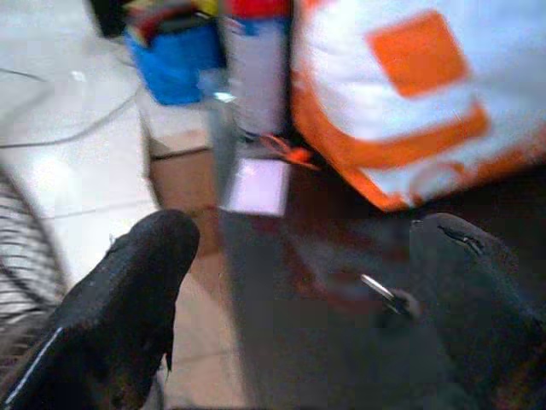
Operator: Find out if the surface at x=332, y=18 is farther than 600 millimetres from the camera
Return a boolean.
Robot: False
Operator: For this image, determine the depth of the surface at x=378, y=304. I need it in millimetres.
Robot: 301 millimetres
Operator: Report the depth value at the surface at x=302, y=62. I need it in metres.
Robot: 0.332 metres
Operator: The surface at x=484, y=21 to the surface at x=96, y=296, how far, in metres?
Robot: 0.289 metres
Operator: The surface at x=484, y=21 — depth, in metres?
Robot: 0.237 metres
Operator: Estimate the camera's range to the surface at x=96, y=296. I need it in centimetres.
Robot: 6.1 centimetres
